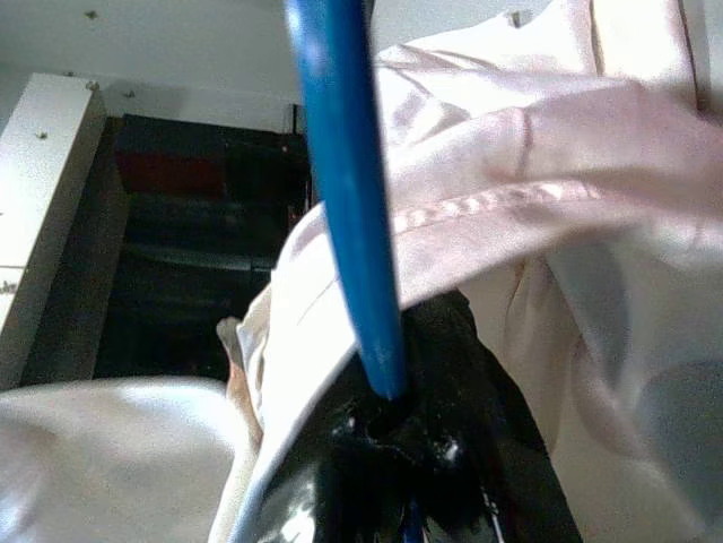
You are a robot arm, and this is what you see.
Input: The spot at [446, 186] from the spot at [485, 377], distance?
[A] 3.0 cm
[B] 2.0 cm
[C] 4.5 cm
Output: [C]
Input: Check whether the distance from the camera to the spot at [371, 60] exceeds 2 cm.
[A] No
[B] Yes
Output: [B]
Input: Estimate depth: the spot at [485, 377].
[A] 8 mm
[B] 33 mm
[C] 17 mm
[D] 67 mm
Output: [D]
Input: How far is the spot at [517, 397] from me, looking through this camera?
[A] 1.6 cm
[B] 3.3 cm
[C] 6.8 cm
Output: [C]
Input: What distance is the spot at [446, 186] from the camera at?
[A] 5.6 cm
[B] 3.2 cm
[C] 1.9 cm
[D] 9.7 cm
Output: [D]
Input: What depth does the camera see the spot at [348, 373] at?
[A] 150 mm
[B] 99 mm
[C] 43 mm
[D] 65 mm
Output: [D]
